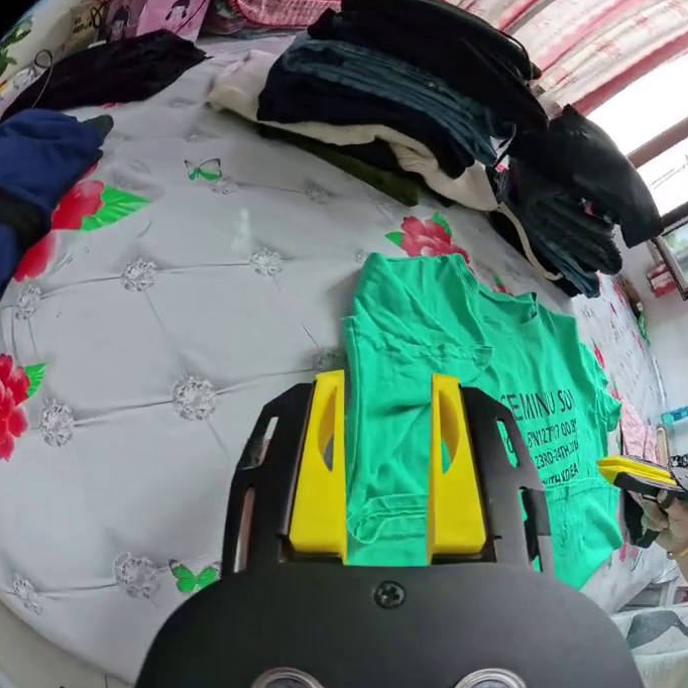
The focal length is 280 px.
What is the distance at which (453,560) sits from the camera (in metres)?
0.05

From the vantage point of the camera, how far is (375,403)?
258 mm

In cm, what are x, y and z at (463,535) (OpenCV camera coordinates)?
(2.8, 4.6, 5.5)

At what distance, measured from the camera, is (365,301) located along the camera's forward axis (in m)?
0.30

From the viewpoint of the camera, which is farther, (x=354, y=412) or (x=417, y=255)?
(x=417, y=255)

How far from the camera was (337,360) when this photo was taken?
0.27 meters

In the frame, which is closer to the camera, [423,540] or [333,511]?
[333,511]

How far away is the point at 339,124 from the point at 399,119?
3.43 inches

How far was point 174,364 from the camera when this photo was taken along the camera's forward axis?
0.21 meters

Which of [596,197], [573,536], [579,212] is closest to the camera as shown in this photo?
[573,536]

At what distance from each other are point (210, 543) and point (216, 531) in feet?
0.04

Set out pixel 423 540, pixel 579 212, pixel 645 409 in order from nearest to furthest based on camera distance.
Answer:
1. pixel 423 540
2. pixel 579 212
3. pixel 645 409

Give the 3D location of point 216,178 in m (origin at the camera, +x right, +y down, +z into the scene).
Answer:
(-0.159, -0.199, 0.301)

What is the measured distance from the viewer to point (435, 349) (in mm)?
311

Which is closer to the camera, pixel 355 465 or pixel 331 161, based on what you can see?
pixel 355 465

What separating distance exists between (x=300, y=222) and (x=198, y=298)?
150mm

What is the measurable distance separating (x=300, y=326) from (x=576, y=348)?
0.56 m

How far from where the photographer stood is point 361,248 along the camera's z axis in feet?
1.14

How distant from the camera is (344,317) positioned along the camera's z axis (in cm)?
29.2

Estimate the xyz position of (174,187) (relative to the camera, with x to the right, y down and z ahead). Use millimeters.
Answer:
(-198, -179, 273)

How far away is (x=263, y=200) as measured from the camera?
0.32 meters

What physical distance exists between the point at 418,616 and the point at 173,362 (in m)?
0.23

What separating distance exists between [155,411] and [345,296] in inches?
8.27
